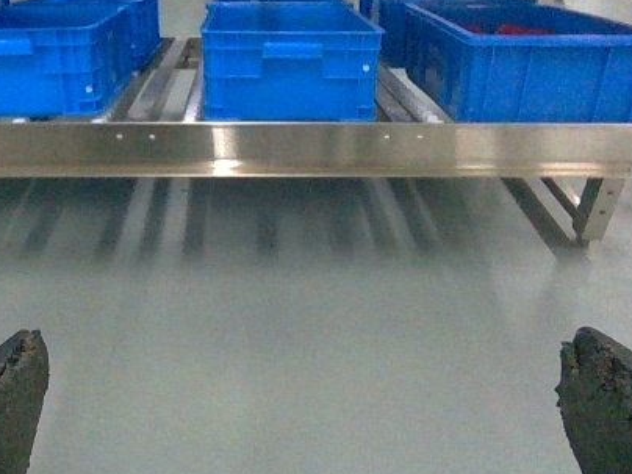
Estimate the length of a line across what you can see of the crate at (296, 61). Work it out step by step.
True size ≈ 30.1 cm
Edge pixels: (204, 61), (377, 61)
Size in pixels = 377 - 204 = 173 px
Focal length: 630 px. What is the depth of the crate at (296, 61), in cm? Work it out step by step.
Distance = focal length · true size / size in pixels = 630 · 30.1 / 173 = 109.6 cm
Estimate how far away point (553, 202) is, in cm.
151.9
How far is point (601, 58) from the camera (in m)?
1.073
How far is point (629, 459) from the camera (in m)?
0.082
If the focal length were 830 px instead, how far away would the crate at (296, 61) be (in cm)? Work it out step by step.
Distance = focal length · true size / size in pixels = 830 · 30.1 / 173 = 144.4 cm
